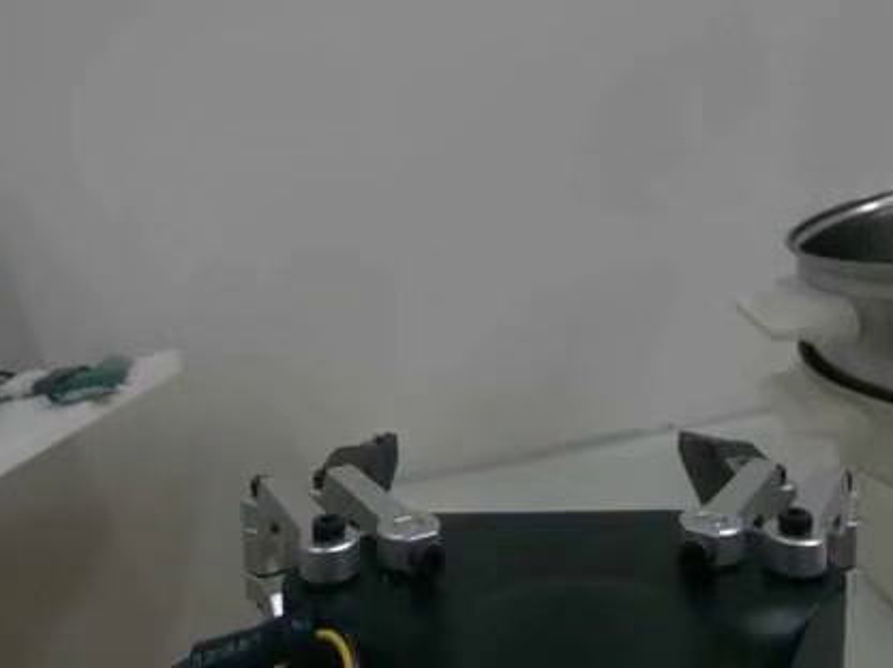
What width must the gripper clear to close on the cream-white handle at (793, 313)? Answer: Probably around 6.4 cm.
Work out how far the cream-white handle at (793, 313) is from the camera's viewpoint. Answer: Approximately 39.2 cm.
